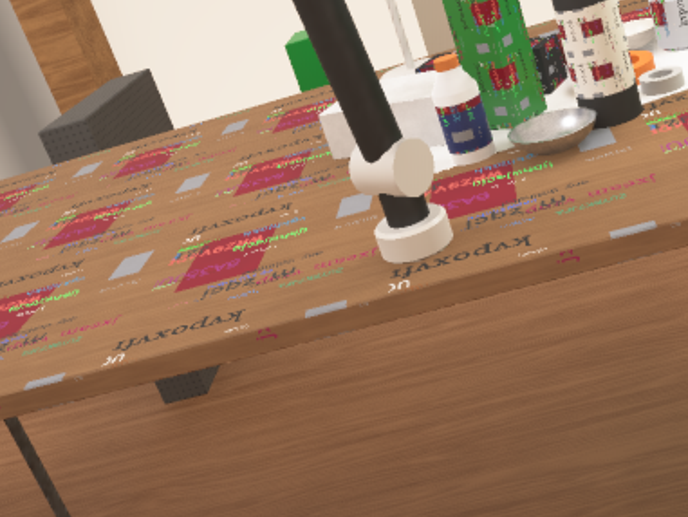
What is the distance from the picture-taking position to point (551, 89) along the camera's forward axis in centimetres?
134.8

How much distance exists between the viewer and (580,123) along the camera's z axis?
45.39 inches

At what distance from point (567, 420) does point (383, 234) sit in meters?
1.300

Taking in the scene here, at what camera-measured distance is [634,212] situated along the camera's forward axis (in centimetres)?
90.8

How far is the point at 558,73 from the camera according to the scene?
4.495ft

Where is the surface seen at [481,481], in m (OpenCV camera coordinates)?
(0.292, 0.473, 2.047)

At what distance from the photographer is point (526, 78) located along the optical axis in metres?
1.254

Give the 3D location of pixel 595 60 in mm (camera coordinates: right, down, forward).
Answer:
(297, -234, 1111)

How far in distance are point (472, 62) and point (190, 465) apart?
159.1 centimetres

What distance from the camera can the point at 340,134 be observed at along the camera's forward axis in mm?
1372

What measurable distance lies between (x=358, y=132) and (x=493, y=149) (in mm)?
314

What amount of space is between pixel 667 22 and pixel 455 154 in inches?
15.74

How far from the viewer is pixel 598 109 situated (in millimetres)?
1138

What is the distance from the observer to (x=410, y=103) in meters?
1.288

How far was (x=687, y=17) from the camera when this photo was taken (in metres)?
1.303

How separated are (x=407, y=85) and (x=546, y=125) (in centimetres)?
25.8

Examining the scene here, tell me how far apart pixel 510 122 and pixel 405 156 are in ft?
1.196

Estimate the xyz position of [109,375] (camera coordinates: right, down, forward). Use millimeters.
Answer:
(-235, 116, 1000)
